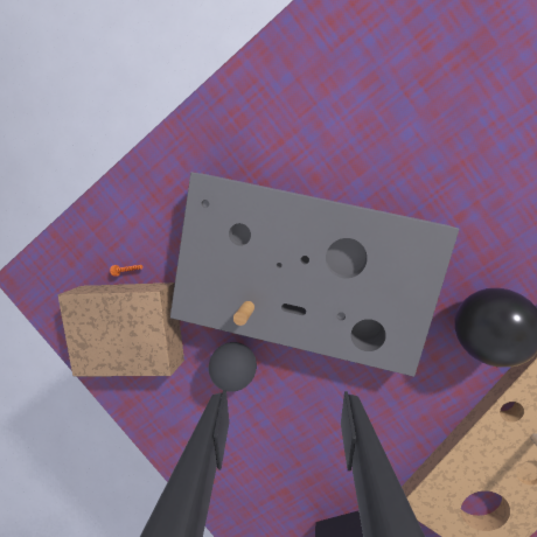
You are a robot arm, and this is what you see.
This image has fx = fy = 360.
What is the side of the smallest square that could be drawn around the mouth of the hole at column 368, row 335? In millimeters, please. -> 26 mm
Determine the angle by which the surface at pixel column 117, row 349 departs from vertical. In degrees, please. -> 90 deg
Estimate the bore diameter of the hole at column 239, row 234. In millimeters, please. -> 17 mm
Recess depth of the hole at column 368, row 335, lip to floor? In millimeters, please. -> 24 mm
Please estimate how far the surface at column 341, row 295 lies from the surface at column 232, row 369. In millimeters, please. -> 103 mm
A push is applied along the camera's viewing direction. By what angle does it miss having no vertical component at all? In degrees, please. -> 74 deg
